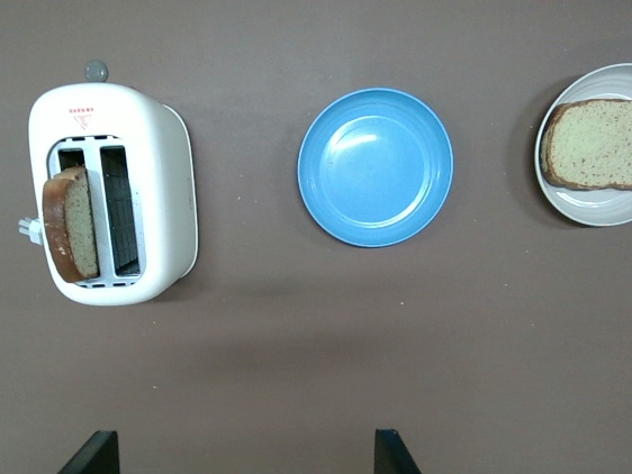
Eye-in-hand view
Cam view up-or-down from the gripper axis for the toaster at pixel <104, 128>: up
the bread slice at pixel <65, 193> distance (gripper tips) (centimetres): 31.3
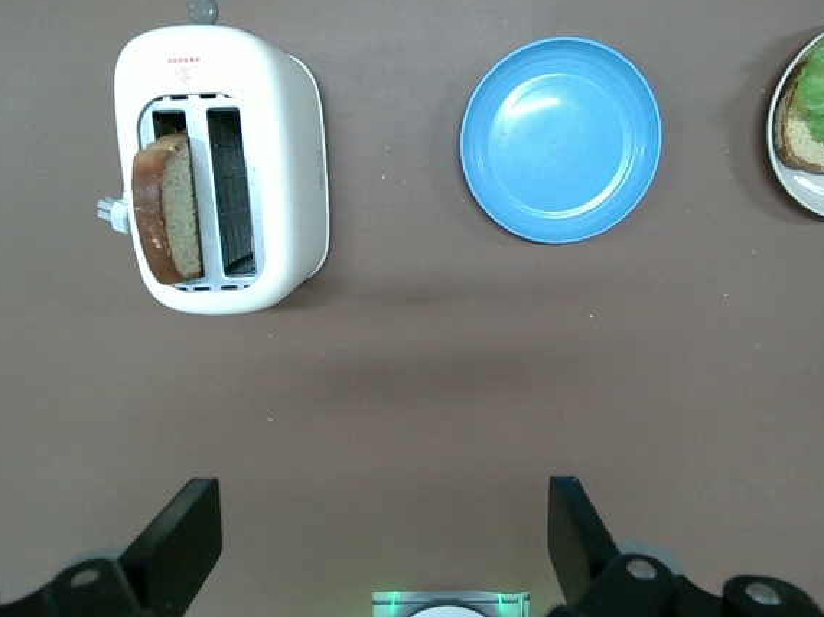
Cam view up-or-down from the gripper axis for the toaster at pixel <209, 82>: up
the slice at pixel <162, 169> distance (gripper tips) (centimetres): 30.4
